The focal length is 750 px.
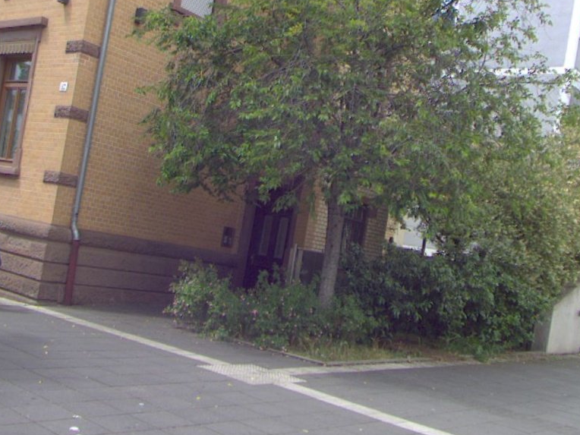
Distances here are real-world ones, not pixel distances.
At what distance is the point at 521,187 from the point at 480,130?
6.69 ft

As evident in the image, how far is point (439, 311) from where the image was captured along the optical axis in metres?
11.8

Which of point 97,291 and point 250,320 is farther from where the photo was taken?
point 97,291

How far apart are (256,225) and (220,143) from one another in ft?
18.7

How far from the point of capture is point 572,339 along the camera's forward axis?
15.2 metres

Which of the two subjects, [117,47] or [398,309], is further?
[117,47]

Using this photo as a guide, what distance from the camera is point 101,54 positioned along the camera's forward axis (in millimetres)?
12570

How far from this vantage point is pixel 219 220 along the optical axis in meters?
15.3

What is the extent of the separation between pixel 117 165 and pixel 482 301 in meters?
6.59

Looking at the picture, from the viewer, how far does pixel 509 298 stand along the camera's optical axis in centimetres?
1323

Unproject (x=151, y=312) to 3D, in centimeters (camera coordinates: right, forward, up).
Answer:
(-241, 1282, -159)

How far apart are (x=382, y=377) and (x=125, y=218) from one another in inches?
239

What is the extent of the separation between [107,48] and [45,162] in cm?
214

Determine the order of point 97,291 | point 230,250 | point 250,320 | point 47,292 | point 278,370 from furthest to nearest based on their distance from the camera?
1. point 230,250
2. point 97,291
3. point 47,292
4. point 250,320
5. point 278,370

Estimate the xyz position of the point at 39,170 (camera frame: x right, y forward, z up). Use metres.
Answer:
(-4.30, 12.55, 0.77)

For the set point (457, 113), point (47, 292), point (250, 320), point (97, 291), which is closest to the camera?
point (457, 113)

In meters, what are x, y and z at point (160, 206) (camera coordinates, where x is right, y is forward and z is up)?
(-2.46, 14.00, 0.20)

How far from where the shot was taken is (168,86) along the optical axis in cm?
1179

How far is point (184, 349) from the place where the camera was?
9.40m

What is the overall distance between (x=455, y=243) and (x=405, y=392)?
805 cm

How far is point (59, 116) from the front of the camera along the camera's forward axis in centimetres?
1240

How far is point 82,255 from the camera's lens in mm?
12579

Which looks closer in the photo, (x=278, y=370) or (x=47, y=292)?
(x=278, y=370)
